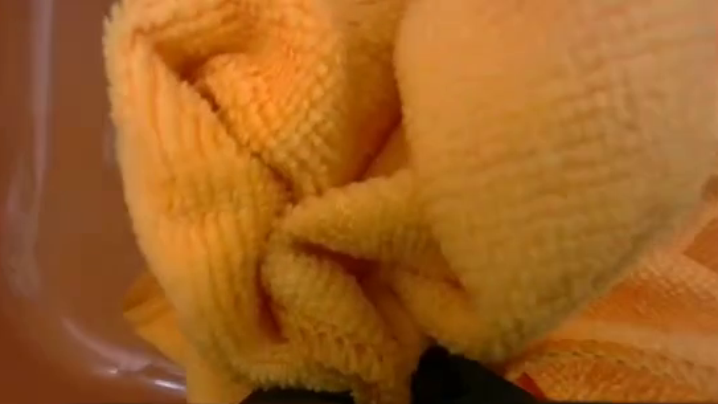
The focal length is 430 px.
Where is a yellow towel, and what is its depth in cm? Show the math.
Pixel: (411, 166)
Edge pixels: (131, 216), (685, 216)
Size in the image = 685 - 131 = 554 px
Physical size: about 8.9 cm
Distance = focal length * physical size / size in the image = 430 * 8.9 / 554 = 6.9 cm
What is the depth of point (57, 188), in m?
0.126
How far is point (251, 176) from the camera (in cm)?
7.1
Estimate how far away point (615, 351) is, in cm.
9.2
